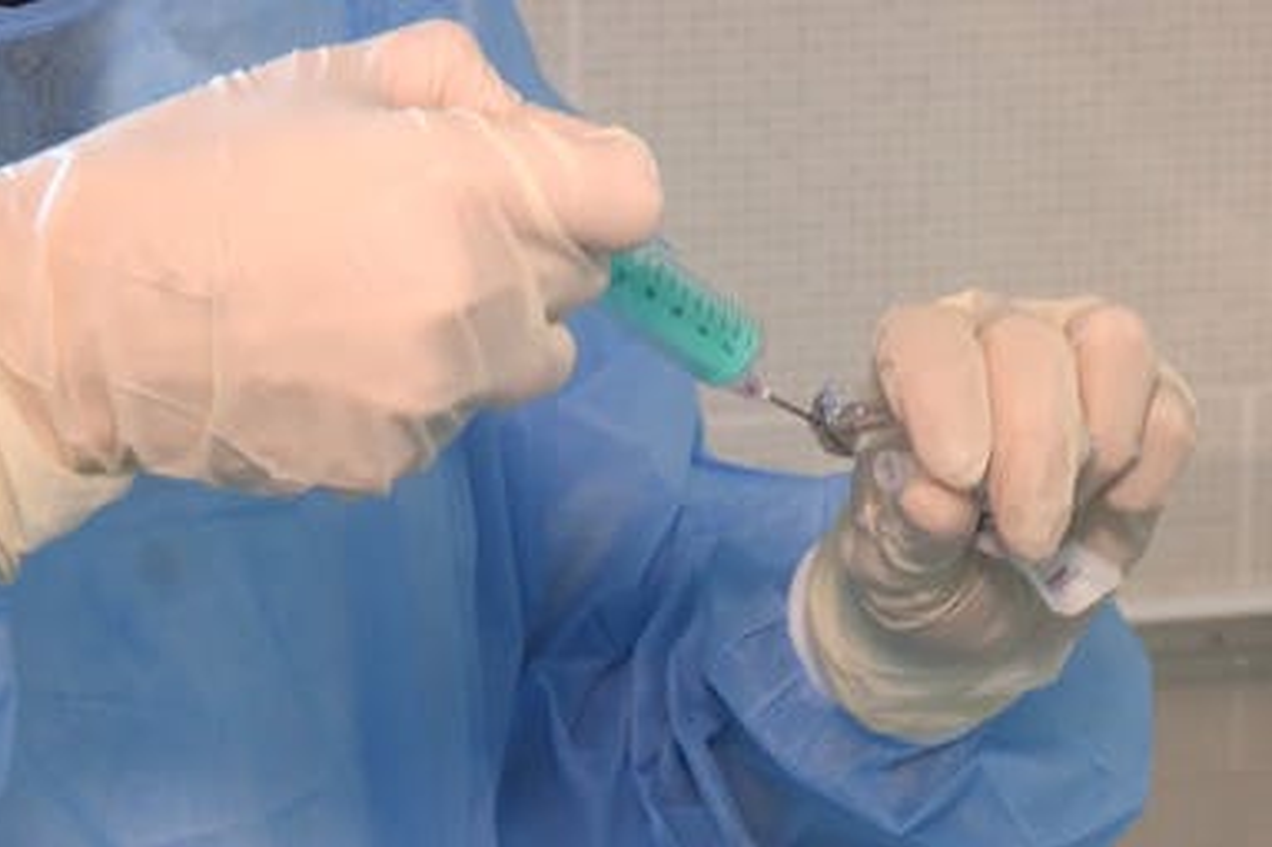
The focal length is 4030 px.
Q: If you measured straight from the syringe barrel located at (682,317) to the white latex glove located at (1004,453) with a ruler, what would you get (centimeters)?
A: approximately 8.9cm
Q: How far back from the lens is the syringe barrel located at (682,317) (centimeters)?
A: approximately 102.5cm
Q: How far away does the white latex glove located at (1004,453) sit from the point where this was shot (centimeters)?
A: approximately 102.2cm
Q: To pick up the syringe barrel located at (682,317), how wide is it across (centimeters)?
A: approximately 2.0cm
